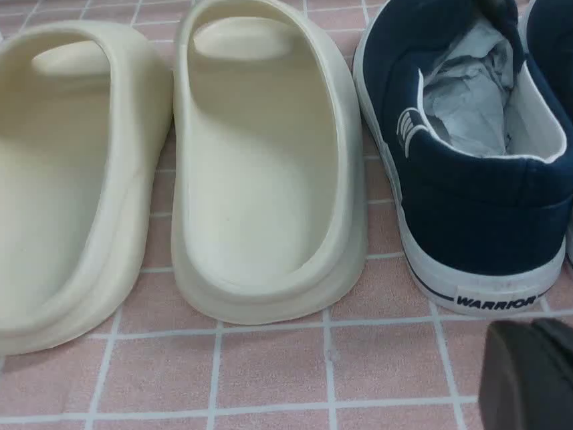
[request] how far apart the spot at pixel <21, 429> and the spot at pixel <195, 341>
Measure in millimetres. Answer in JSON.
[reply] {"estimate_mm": 78}
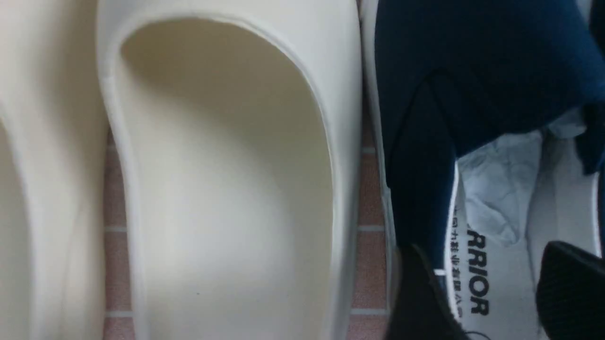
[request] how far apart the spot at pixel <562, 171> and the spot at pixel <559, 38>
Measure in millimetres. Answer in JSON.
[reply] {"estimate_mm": 60}
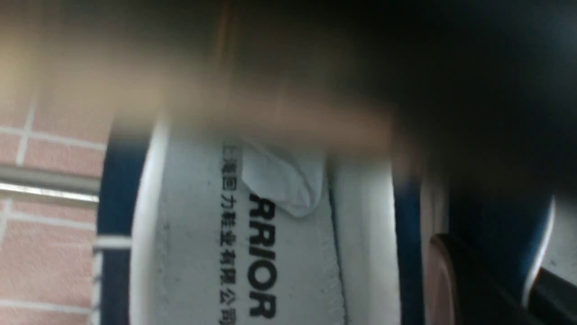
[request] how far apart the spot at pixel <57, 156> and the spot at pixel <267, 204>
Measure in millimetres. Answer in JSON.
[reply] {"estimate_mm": 135}
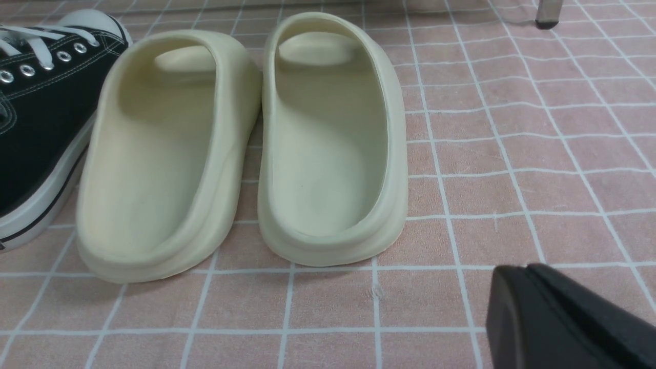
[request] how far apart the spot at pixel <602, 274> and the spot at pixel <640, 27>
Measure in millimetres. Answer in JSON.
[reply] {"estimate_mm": 337}
